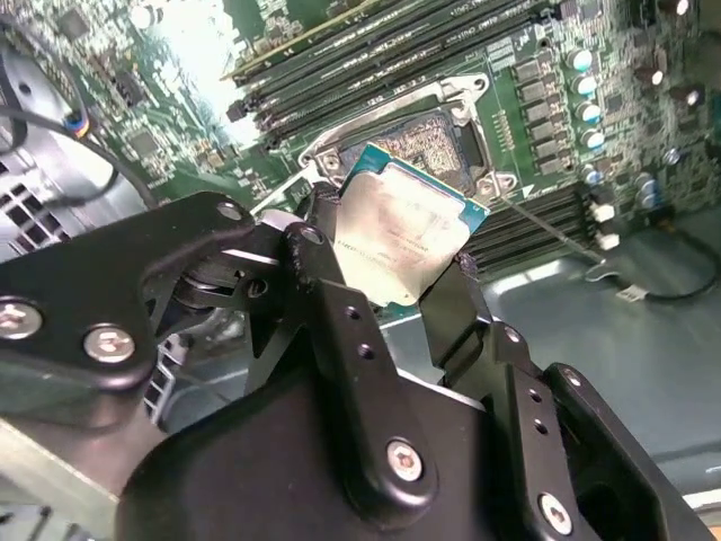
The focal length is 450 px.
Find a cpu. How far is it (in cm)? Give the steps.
Location: (404, 230)
Opposite edges: (339, 202), (447, 265)
Span in the image = sqrt((447 - 339)^2 + (265 - 202)^2) = 125 px
Real span ≈ 4.2 cm
Distance from the camera = focal length * real span / span in the image = 450 * 4.2 / 125 = 15.1 cm
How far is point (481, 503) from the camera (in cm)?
7.0
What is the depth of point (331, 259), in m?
0.107
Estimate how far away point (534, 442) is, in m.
0.080
